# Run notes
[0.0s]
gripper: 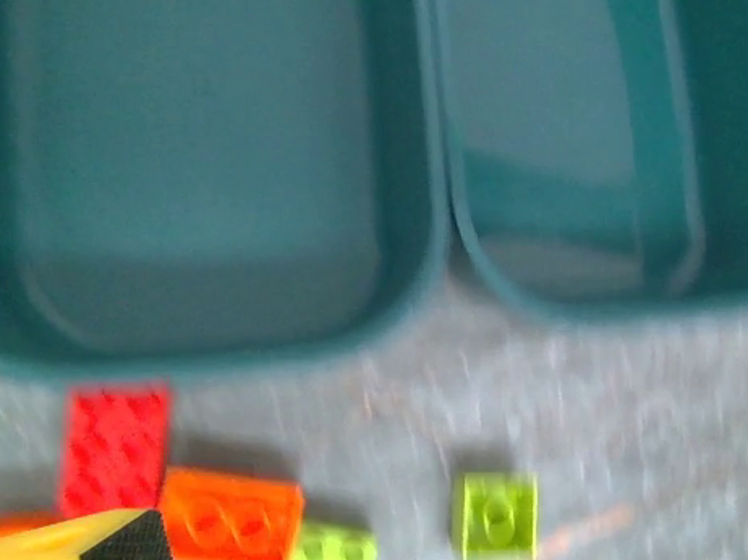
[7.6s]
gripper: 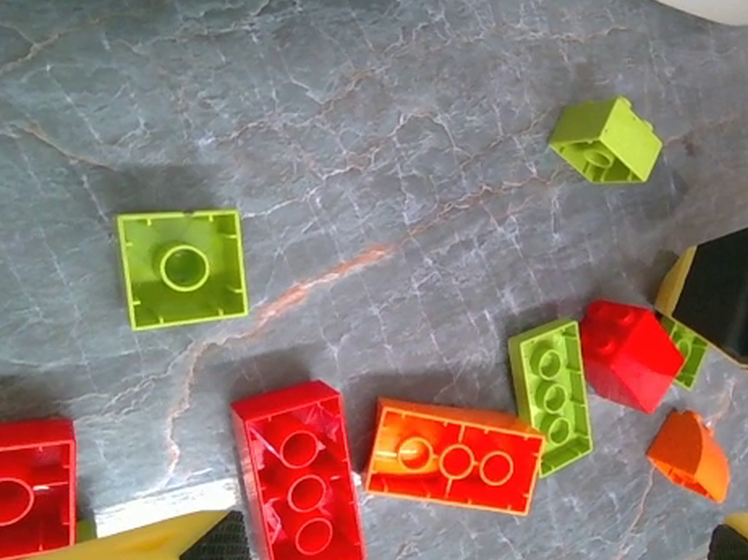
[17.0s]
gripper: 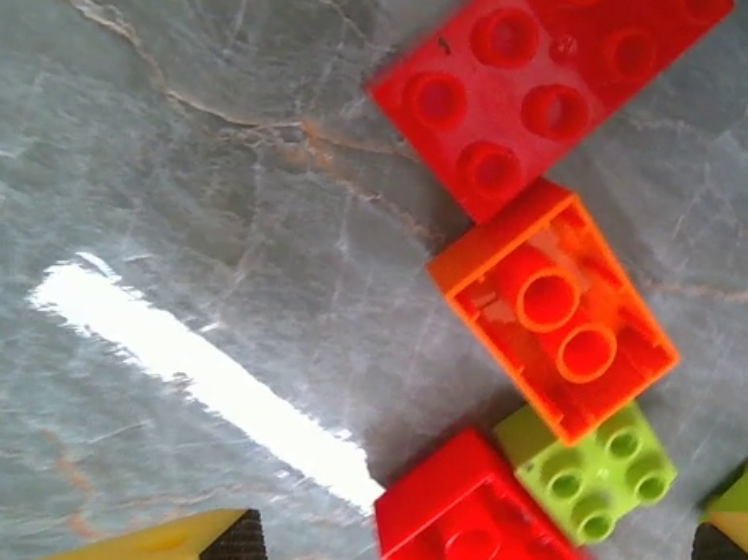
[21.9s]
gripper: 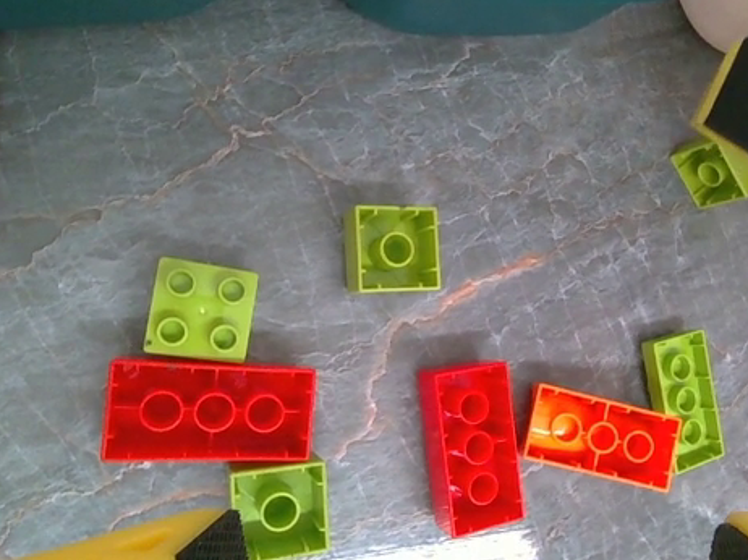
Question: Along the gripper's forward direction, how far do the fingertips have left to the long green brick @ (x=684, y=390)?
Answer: 19.2 centimetres.

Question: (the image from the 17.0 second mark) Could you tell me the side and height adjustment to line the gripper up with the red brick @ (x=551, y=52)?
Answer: 1.2 centimetres to the right and 6.3 centimetres up, then it's aligned.

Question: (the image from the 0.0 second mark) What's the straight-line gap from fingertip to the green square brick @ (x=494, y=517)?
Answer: Around 18.1 centimetres to the green square brick @ (x=494, y=517).

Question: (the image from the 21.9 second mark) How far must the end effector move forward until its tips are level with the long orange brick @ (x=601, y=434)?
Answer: 15.3 centimetres.

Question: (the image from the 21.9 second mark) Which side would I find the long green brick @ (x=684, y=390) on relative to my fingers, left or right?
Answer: Hmm, right.

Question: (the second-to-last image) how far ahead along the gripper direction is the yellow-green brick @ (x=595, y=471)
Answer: Something like 4.9 centimetres.

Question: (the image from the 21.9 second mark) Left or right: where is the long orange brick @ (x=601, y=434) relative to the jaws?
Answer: Looks like right.

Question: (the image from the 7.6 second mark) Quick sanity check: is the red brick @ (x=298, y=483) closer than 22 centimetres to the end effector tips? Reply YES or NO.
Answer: YES

